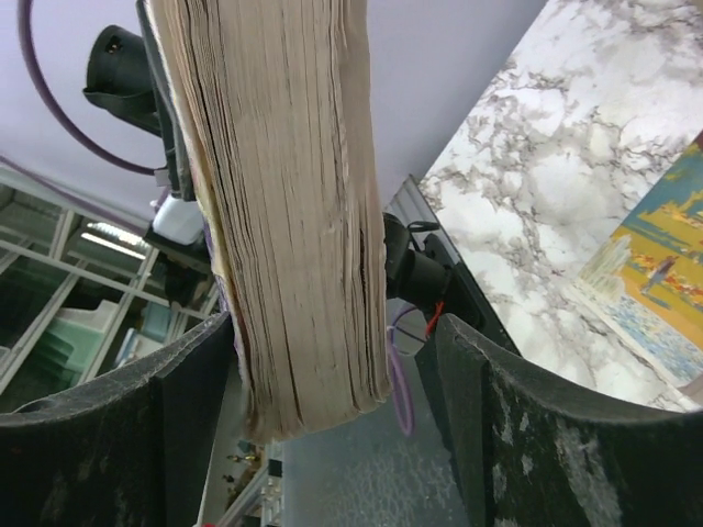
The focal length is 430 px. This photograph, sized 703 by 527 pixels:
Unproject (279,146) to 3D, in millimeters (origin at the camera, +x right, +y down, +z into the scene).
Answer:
(-19, -30, 106)

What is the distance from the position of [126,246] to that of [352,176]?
113.92 inches

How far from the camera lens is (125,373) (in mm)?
93

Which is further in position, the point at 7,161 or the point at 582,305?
the point at 7,161

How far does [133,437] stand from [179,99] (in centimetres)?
7.4

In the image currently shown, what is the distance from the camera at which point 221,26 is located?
0.317ft

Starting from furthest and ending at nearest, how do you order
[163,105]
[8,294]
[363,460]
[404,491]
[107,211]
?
[8,294] → [107,211] → [363,460] → [404,491] → [163,105]

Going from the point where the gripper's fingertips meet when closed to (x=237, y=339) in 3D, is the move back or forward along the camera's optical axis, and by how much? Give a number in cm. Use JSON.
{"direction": "back", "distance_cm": 3.0}

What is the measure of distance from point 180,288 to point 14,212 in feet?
3.477

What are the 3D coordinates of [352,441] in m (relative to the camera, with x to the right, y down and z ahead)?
(-0.004, 0.247, 0.606)

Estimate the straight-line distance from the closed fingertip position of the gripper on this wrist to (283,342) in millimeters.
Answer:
32

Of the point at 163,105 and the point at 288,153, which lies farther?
the point at 163,105

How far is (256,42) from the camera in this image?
9.9 centimetres

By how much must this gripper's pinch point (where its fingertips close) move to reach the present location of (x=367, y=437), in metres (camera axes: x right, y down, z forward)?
(0.023, 0.210, 0.428)

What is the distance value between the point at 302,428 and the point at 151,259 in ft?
8.949

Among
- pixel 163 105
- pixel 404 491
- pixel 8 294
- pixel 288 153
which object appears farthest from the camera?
pixel 8 294

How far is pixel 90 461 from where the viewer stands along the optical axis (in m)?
0.063

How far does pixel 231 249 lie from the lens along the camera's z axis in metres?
0.111

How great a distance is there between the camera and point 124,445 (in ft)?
0.237

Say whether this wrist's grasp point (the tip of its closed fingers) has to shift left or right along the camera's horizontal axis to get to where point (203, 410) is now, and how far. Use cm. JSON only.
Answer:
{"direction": "left", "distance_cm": 3.3}

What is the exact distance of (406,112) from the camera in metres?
0.715

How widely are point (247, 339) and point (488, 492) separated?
0.070 metres

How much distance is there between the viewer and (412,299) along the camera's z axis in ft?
1.756

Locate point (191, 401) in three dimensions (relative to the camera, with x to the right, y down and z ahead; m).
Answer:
(-0.039, 0.032, 0.101)

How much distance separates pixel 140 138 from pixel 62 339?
2076 mm

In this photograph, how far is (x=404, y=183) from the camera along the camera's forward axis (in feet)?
2.590

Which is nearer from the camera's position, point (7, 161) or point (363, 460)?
point (363, 460)
